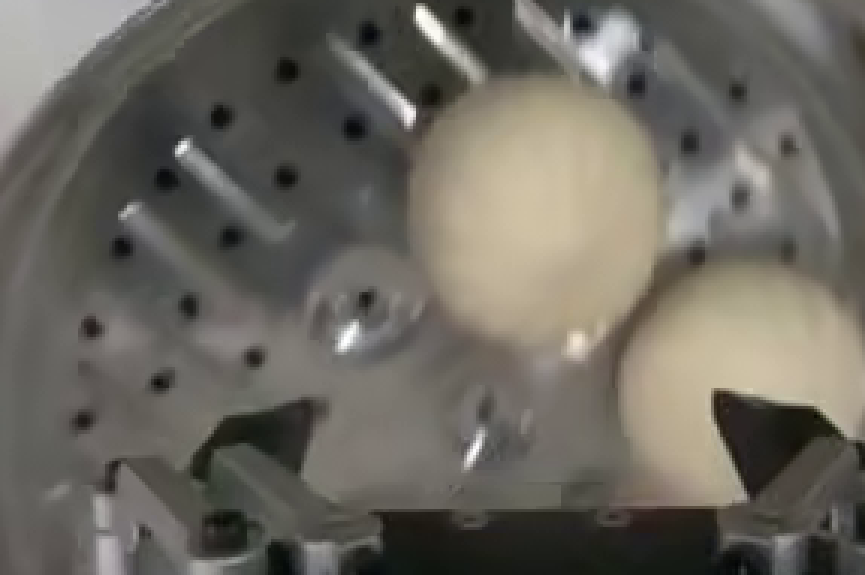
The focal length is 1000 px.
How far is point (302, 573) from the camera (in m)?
0.15
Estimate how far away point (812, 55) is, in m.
0.29
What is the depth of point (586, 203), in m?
0.25
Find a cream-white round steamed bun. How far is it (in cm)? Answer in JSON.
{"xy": [534, 170], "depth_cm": 25.2}
